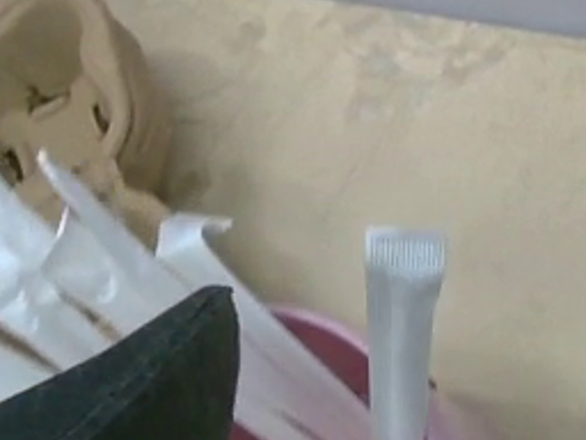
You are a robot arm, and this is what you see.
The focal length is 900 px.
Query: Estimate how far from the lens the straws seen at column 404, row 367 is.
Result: 0.177 metres
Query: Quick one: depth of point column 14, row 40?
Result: 0.406 metres
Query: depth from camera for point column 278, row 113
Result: 0.425 metres
